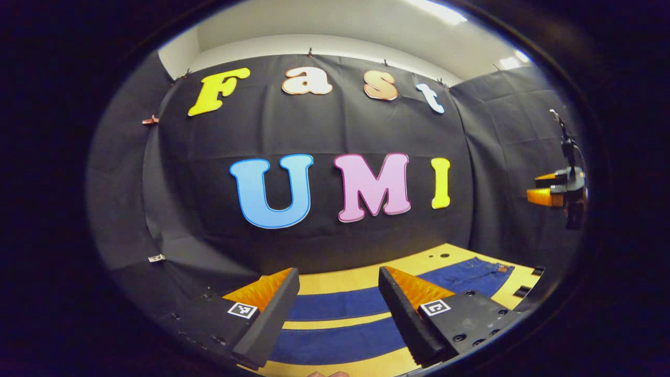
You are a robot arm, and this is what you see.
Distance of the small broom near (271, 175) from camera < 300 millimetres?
I'd need a view that shows the small broom, and this one doesn't.
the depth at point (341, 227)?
Approximately 760 millimetres.
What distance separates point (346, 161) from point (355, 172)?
It's about 66 millimetres.
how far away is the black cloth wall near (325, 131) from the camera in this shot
Approximately 735 millimetres.
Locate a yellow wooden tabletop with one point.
(335, 281)
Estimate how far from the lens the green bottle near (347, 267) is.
I don't see a green bottle.
